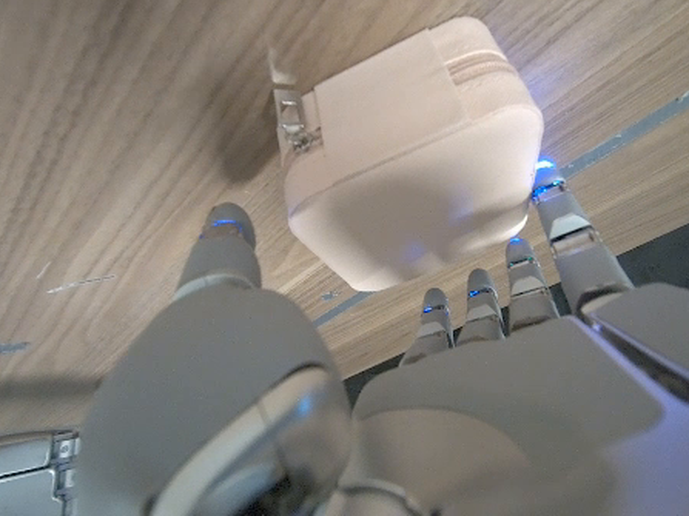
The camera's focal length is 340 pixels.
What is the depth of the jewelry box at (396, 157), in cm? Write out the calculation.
Real size ≈ 8.8 cm
Opposite edges: (285, 177), (541, 133)
Size in the image = √((541 - 285)² + (177 - 133)²) = 260 px
Depth = focal length × real size / size in the image = 340 × 8.8 / 260 = 11.5 cm
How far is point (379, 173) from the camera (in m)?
0.111
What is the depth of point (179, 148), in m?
0.142
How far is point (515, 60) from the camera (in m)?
0.148
